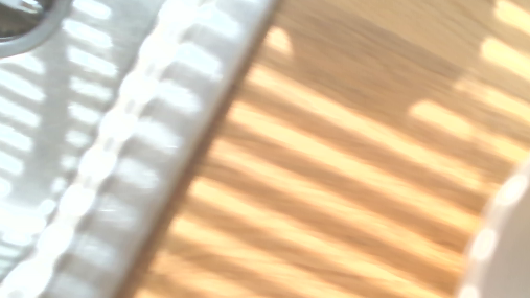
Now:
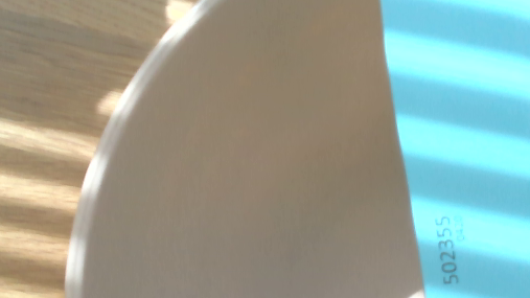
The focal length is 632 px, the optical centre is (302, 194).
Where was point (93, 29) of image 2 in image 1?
[423, 49]
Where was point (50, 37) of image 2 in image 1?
[388, 46]
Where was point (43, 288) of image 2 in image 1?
[333, 239]
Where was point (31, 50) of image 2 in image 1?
[371, 53]
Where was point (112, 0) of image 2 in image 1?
[444, 29]
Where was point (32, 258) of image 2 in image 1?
[331, 215]
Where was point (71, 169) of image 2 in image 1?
[377, 154]
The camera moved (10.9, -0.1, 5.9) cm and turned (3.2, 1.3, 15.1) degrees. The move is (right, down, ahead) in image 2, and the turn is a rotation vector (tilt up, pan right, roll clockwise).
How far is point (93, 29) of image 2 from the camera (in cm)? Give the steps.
Same point in image 1: (423, 49)
Lens distortion: small
Without the rotation = (423, 49) rotated by (-3.2, -1.3, -15.1) degrees = (370, 62)
Disparity in x = 370 − 93 = 277 px
Pixels from centre = 370 − 302 = 68 px
Depth = (focal length × move right − pixels from centre × move ahead) / disparity = (632 × 10.9 − 68 × 5.9) / 277 = (6888.8 − 401.2) / 277 = 6487.6 / 277 = 23.4 cm
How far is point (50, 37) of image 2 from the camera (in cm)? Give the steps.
Same point in image 1: (388, 46)
Lens distortion: small
Without the rotation = (388, 46) rotated by (-3.2, -1.3, -15.1) degrees = (336, 68)
Disparity in x = 336 − 50 = 286 px
Pixels from centre = 336 − 302 = 34 px
Depth = (focal length × move right − pixels from centre × move ahead) / disparity = (632 × 10.9 − 34 × 5.9) / 286 = (6888.8 − 200.6) / 286 = 6688.2 / 286 = 23.4 cm
